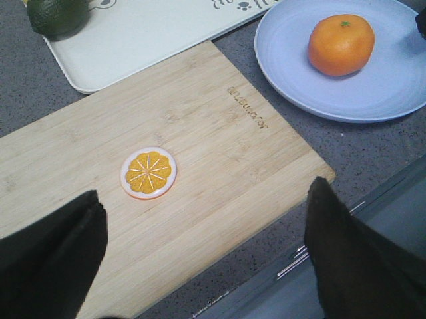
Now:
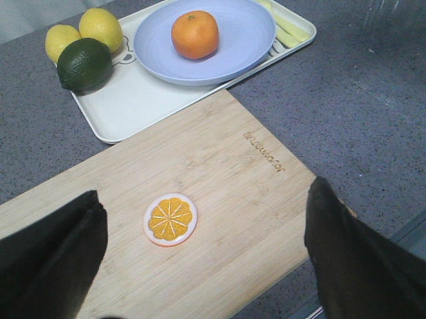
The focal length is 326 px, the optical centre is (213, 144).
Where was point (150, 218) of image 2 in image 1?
[128, 171]
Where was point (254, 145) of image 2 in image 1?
[238, 100]
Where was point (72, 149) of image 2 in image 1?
[45, 98]
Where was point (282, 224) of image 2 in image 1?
[262, 180]
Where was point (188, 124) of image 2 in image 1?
[169, 76]
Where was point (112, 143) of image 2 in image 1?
[88, 93]
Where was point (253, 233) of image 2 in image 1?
[233, 188]
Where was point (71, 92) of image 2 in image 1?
[43, 37]
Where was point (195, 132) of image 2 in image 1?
[177, 85]
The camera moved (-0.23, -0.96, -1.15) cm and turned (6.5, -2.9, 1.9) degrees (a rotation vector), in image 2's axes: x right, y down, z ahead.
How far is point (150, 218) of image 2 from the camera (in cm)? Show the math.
Match in image 1: (128, 171)
Lens distortion: small
With the camera's turn undone = (128, 171) rotated by (-6.5, 2.9, -1.9) degrees = (146, 211)
Parallax in y = 211 - 218 = -7 px, too small to triangulate
Depth by eye ≈ 33.9 cm
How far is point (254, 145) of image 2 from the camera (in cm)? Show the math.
Match in image 1: (238, 100)
Lens distortion: small
With the camera's turn undone = (238, 100) rotated by (-6.5, 2.9, -1.9) degrees = (254, 136)
Parallax in y = 136 - 145 = -9 px, too small to triangulate
Depth by eye ≈ 38.9 cm
